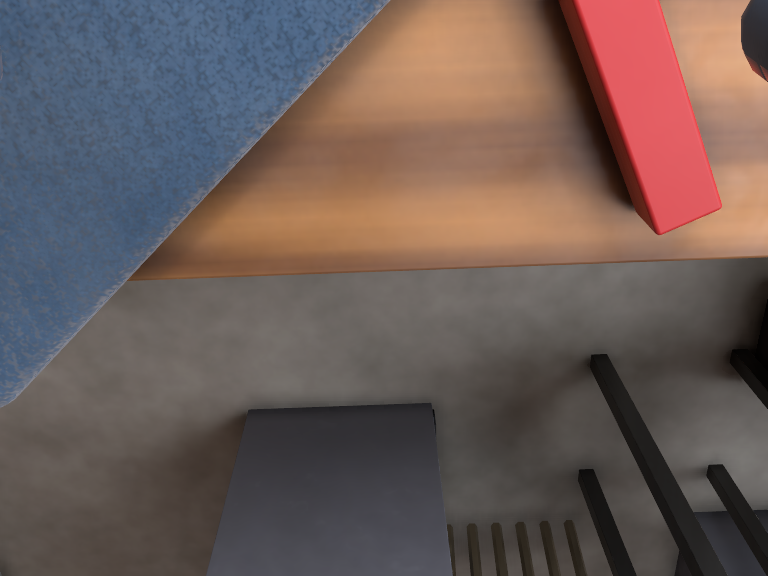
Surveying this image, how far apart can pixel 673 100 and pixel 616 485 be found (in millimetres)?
1358

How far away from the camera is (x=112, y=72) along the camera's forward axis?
27.4 centimetres

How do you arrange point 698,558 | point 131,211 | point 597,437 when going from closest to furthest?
point 131,211, point 698,558, point 597,437

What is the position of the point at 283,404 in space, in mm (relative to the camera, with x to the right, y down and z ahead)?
(-191, 222, 1395)

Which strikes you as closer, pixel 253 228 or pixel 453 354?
pixel 253 228

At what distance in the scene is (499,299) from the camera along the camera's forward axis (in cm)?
130.1

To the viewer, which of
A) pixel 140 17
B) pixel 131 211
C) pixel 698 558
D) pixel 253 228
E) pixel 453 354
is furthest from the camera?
pixel 453 354

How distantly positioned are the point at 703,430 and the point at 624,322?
309 millimetres

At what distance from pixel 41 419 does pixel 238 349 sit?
41.8 centimetres

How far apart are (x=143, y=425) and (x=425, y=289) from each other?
609 millimetres

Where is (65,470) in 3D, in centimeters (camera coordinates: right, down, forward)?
(-63.4, 36.3, 145.8)

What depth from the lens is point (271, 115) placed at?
0.935 feet

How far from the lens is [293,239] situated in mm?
328

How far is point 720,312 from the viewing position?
4.327ft

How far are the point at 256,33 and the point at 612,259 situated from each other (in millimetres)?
184

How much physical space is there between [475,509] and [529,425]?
0.233 m

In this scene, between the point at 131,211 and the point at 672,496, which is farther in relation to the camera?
the point at 672,496

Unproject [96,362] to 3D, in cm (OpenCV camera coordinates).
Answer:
(-52.9, 13.7, 134.8)

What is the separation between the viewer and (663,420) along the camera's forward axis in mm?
1424

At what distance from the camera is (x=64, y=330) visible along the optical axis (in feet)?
1.063

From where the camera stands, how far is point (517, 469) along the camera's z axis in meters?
1.472

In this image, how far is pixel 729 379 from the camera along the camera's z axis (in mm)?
1383
